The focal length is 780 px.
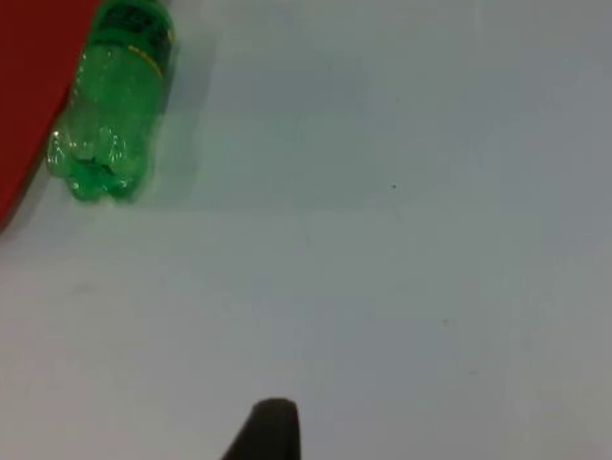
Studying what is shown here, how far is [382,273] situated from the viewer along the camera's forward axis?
486 millimetres

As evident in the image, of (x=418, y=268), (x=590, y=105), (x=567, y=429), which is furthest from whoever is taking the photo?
(x=590, y=105)

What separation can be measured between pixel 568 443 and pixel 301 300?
0.17 metres

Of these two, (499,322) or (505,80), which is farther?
(505,80)

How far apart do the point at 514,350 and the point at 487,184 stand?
0.434ft

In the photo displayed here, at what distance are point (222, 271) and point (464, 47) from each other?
0.28 m

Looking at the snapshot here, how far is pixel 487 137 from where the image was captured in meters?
0.56

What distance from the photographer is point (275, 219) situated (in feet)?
1.71

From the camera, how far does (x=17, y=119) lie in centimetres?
59.7

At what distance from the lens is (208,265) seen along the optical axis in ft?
1.64

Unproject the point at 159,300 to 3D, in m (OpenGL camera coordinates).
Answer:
(-0.089, -0.043, -0.483)

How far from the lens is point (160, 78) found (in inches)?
22.69

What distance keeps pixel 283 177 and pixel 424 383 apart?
18.4 centimetres

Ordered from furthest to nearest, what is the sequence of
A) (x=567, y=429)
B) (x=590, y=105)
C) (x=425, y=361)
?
1. (x=590, y=105)
2. (x=425, y=361)
3. (x=567, y=429)

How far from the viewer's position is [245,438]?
102mm

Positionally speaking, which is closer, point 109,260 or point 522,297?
point 522,297

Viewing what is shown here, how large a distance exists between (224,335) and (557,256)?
0.691 ft

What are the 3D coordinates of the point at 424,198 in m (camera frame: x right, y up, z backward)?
(0.079, 0.021, -0.525)

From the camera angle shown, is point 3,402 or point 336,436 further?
point 3,402

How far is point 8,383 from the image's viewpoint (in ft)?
1.48

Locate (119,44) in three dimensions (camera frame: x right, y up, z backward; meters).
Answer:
(-0.129, 0.129, -0.556)

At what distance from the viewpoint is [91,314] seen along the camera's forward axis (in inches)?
18.89

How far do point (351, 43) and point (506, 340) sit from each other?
11.79 inches
